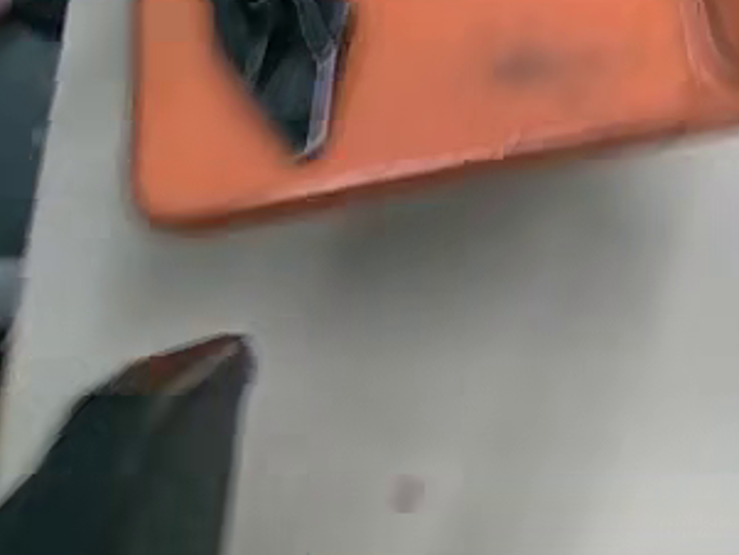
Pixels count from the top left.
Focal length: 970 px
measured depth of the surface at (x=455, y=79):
15.7cm
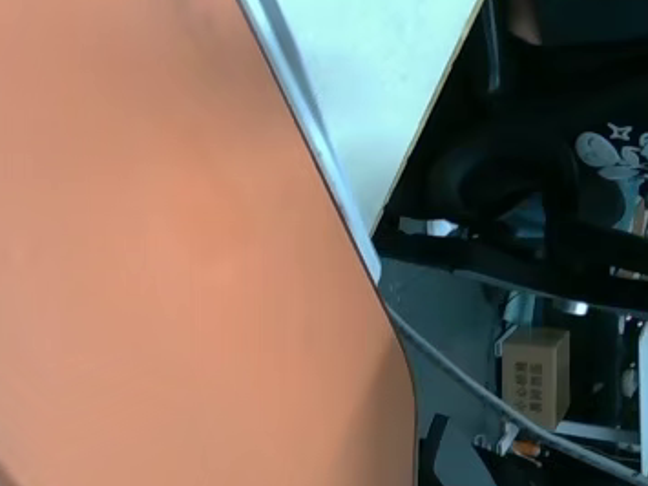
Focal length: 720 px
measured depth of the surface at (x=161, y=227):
11.0cm
